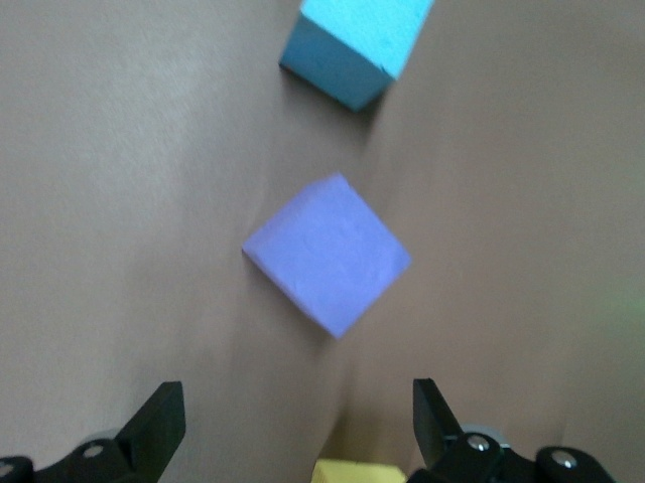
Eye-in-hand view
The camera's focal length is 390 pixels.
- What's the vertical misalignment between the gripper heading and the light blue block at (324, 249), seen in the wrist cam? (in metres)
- Up: 0.053 meters
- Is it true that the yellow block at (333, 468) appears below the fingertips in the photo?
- Yes
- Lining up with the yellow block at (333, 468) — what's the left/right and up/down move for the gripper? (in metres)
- Right: 0.017 meters; down: 0.096 meters
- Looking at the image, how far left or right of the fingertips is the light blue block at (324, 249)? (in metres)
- Right: 0.011 meters
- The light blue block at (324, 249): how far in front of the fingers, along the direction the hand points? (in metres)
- 0.038 meters
